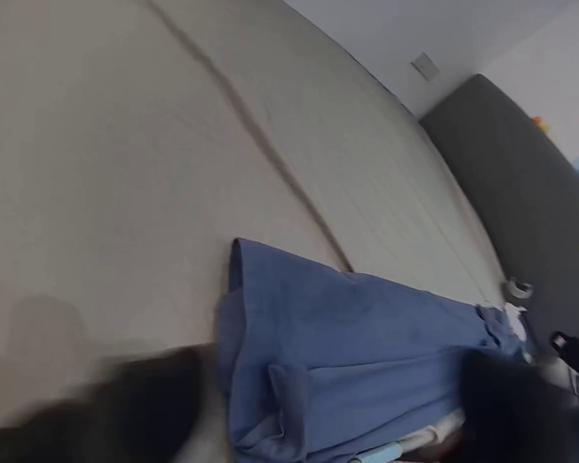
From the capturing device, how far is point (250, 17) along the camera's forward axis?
49.2 cm

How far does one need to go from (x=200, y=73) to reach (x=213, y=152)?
12.3 centimetres

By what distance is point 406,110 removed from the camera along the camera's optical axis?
4.297ft

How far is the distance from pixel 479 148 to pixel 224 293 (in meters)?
1.388

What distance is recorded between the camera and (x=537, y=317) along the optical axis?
0.711 metres

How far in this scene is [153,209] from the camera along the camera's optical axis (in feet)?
0.562

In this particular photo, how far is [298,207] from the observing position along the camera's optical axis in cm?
27.1

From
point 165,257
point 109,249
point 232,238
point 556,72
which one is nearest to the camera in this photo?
point 109,249

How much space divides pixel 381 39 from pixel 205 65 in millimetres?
1258

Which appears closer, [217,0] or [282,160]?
[282,160]

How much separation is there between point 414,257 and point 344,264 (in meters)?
0.183

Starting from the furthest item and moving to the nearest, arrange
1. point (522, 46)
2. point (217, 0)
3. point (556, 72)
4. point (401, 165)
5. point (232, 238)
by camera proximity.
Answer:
point (522, 46) > point (556, 72) > point (401, 165) > point (217, 0) > point (232, 238)

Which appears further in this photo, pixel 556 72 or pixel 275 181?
pixel 556 72

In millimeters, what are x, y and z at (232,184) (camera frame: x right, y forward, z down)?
(-48, 229, -38)

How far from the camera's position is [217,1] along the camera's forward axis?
0.428 metres

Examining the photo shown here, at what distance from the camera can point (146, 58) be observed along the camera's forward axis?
0.230 m

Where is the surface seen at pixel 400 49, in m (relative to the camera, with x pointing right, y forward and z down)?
(0.545, 1.171, -0.947)

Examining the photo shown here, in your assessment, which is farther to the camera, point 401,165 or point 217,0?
point 401,165

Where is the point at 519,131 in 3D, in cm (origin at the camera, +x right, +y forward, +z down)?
(102.9, 92.2, -45.9)

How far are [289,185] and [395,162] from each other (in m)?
0.409

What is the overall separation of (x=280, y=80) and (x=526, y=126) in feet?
3.963

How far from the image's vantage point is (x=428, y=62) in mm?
1214

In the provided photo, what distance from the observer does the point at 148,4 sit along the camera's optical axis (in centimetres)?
27.7
